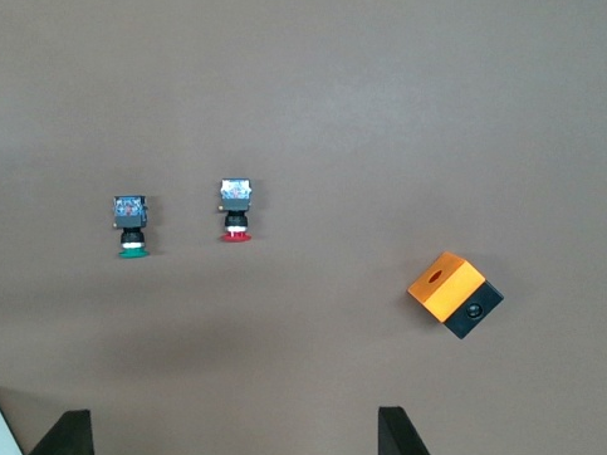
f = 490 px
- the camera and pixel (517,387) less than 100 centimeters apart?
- yes
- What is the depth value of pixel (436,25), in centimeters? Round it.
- 62 centimeters, roughly.
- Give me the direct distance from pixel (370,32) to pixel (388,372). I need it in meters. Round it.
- That's roughly 0.44 meters.
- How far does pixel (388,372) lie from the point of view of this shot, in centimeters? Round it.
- It's roughly 67 centimeters from the lens.
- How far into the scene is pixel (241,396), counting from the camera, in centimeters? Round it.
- Maybe 66 centimeters.
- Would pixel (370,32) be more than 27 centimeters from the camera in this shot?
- yes
